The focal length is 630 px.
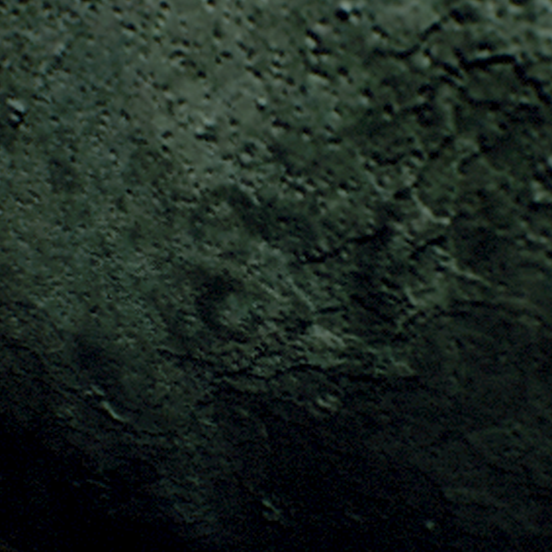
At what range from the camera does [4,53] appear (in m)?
0.56

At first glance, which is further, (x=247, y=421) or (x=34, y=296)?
(x=34, y=296)

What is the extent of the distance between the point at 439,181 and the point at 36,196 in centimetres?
40

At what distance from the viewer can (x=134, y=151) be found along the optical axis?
549 millimetres

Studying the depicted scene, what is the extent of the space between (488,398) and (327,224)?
0.19 metres

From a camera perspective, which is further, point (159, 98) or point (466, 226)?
point (159, 98)

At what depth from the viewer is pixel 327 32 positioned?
0.43 m

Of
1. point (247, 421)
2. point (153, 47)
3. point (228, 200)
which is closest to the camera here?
point (153, 47)

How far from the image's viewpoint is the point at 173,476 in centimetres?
75

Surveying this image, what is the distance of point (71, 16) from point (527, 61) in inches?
13.8

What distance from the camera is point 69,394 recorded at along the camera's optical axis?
77 cm

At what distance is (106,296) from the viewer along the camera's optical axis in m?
0.65

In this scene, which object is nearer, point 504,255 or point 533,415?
point 504,255

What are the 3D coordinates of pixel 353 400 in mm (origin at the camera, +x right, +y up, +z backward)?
(71, -116, -575)

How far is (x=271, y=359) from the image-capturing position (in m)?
0.59

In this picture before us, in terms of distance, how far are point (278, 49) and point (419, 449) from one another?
14.3 inches

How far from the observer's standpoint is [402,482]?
597 mm

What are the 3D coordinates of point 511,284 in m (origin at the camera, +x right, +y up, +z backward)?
(0.17, -0.01, -0.46)

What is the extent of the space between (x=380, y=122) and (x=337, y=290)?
0.15 meters

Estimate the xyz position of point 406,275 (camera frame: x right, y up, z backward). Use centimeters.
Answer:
(10, 0, -49)

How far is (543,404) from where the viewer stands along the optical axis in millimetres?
493

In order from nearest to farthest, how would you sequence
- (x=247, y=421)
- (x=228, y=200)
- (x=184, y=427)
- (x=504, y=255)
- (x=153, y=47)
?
(x=504, y=255)
(x=153, y=47)
(x=228, y=200)
(x=247, y=421)
(x=184, y=427)

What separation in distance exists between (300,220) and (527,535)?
1.16 feet
